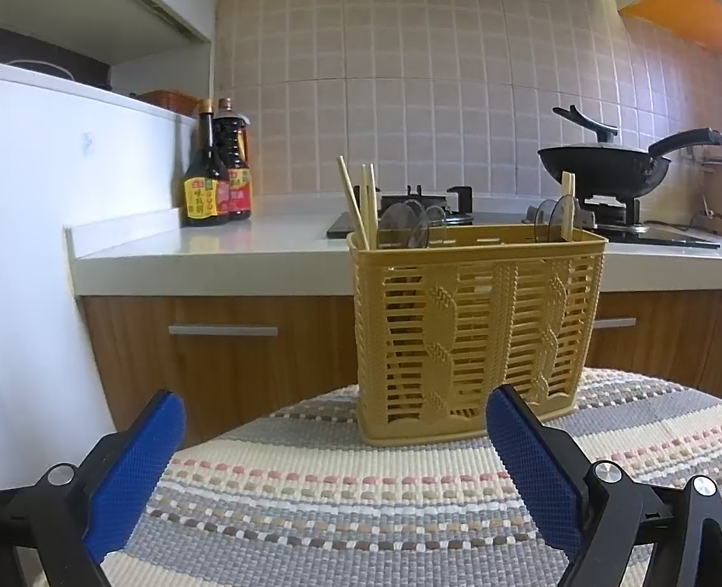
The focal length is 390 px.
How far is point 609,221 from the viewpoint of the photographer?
0.668 metres

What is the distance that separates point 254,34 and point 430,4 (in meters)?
0.489

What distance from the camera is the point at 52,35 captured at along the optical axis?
53.8cm

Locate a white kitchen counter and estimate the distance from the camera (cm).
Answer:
[222,251], 42.4 cm

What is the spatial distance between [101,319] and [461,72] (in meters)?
0.987

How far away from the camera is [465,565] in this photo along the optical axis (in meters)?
0.168

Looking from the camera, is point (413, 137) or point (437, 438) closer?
point (437, 438)

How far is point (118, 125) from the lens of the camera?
0.516 meters

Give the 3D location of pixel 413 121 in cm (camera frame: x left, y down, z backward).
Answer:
(-14.0, -44.0, -93.6)

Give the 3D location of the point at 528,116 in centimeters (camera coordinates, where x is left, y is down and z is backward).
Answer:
(-46.2, -47.5, -92.1)

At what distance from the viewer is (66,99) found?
373 millimetres

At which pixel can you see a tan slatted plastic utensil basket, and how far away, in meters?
(475, 331), 0.248 meters

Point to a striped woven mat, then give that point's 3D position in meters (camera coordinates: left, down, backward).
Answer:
(336, 531), at (0.012, 0.138, -0.197)

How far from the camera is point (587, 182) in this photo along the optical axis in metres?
0.667

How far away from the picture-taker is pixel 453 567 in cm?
16.7

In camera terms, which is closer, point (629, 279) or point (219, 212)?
point (629, 279)

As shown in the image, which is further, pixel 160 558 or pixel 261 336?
pixel 261 336

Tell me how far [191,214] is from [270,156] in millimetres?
317

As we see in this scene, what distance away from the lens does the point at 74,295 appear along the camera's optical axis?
17.15 inches

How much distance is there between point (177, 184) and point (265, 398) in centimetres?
53.8
